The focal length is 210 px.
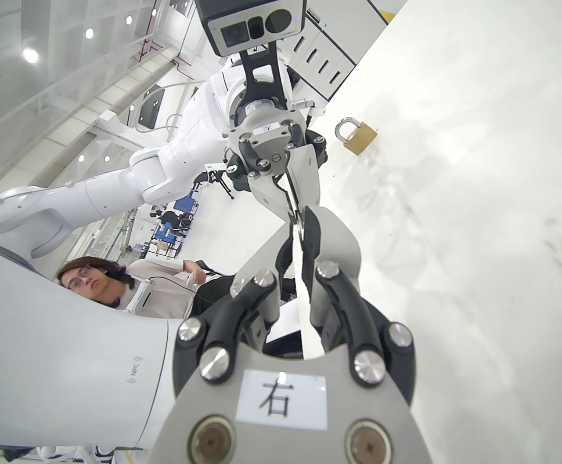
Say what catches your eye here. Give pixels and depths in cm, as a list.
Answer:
- brass padlock (358, 139): 32.5 cm

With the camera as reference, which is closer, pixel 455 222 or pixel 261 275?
pixel 261 275

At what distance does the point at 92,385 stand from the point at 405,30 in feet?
2.503

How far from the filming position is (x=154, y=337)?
1.210ft

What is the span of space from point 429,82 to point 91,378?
63.9 centimetres

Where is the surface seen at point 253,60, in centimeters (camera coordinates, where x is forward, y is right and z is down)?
(17.6, -2.8, -13.9)

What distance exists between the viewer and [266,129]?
0.594ft

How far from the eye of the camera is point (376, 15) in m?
1.507

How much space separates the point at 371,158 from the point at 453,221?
0.158 meters

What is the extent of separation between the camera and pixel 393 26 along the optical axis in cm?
37.4

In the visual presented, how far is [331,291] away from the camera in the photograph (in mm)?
77

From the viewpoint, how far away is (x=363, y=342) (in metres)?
0.062

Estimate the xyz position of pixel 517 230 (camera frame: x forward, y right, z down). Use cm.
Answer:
(14.8, 17.6, 0.7)

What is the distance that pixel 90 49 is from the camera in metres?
3.372

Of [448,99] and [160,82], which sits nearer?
[448,99]

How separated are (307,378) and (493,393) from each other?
0.174 meters

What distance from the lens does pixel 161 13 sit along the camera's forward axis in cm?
415.1

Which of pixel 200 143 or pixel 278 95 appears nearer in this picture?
pixel 278 95
